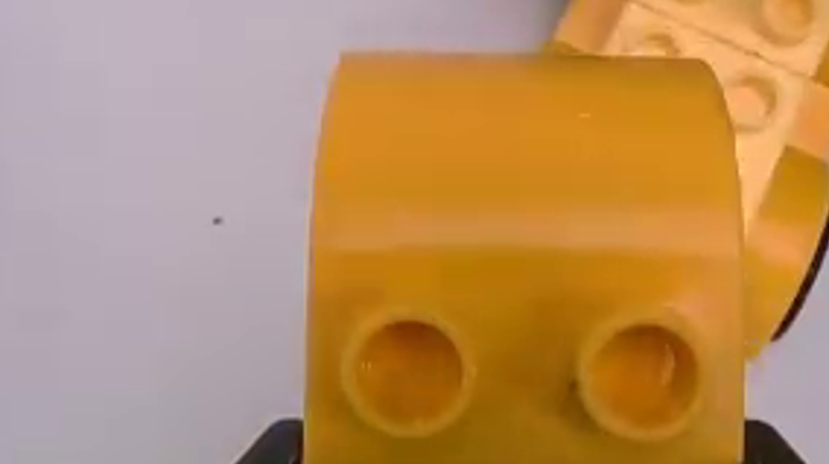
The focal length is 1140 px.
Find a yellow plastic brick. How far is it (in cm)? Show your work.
Position in the image: (526, 252)
Edge pixels: (306, 407), (741, 415)
Span in pixels = √((741 − 306)² + (415 − 407)²) = 435 px
Physical span ≈ 3.2 cm
Distance = focal length × physical span / span in pixels = 1140 × 3.2 / 435 = 8.4 cm
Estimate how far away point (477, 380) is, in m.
0.083
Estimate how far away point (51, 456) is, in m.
0.201
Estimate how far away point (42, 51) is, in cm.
21.9
